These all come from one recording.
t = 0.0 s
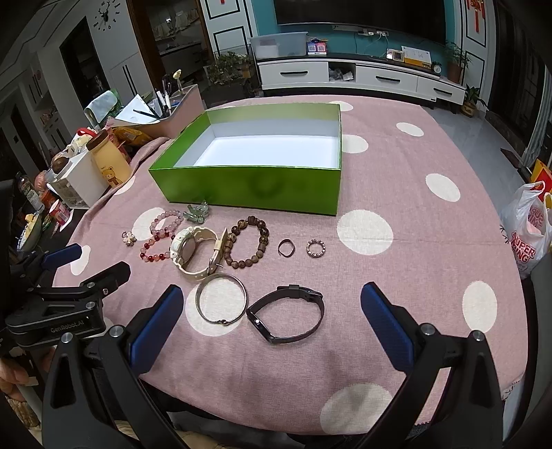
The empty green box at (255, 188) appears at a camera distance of 0.259 m.
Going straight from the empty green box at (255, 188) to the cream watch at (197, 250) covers 0.111 m.
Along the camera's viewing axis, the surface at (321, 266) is 0.226 m out.
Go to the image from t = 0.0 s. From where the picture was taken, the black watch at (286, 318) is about 0.197 m away.
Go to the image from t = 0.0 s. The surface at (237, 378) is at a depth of 0.163 m.
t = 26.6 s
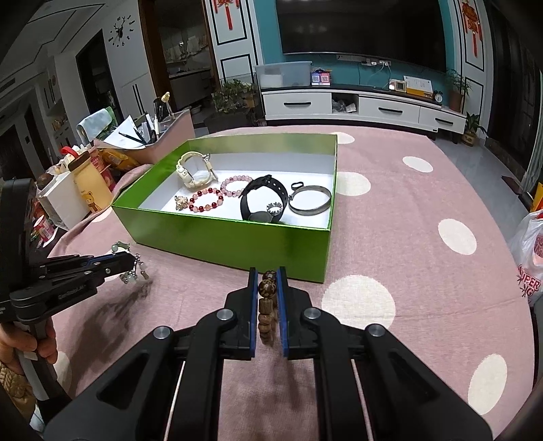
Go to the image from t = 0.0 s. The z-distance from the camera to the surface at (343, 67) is 1.426 m.
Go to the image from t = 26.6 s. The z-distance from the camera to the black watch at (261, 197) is 0.307 m.
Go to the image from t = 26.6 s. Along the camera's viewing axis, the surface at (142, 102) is 2.094 m out.
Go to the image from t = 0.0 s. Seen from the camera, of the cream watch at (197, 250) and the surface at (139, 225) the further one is the surface at (139, 225).
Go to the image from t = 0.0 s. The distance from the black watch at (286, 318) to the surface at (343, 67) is 2.013 m.
